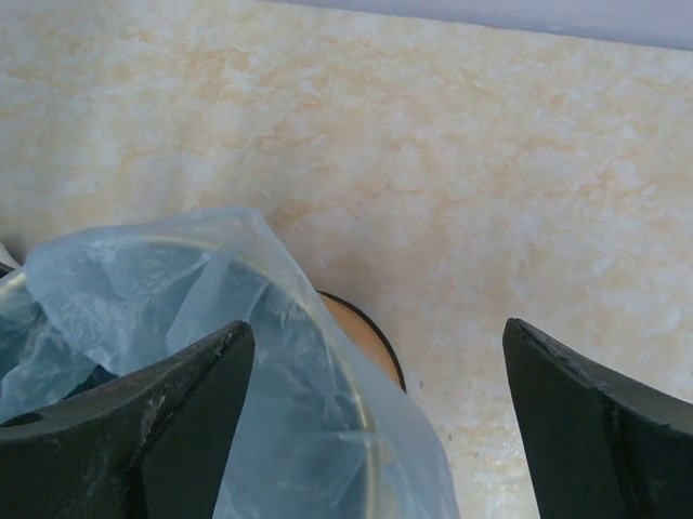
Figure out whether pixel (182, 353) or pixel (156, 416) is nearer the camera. pixel (156, 416)
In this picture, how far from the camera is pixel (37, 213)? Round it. approximately 55 centimetres
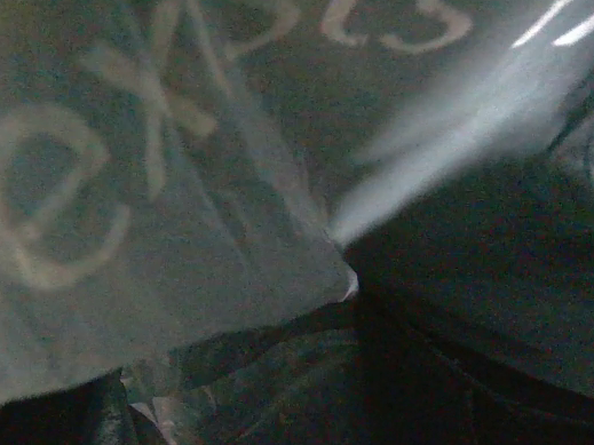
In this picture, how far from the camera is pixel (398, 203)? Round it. approximately 11 centimetres
